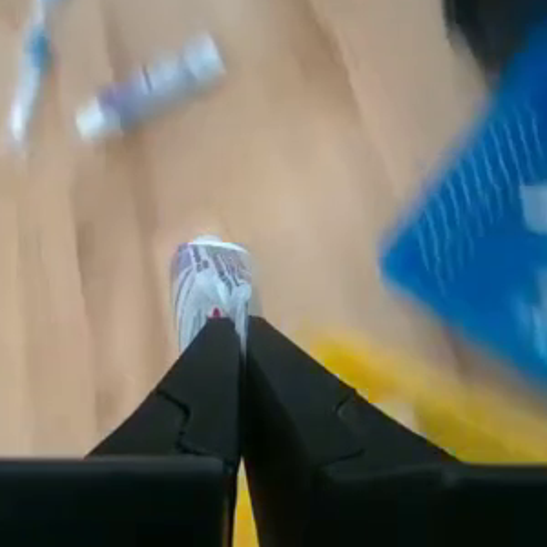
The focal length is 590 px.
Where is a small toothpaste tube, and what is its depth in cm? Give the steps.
Position in the image: (179, 77)
Endpoints: (78, 131), (217, 54)
Apparent size = sqrt((217 - 78)**2 + (131 - 54)**2) = 159 px
Real size ~ 10.8 cm
Depth = focal length * real size / apparent size = 590 * 10.8 / 159 = 40.1 cm
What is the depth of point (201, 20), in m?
0.394
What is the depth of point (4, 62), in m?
0.479
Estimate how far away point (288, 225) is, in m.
0.309
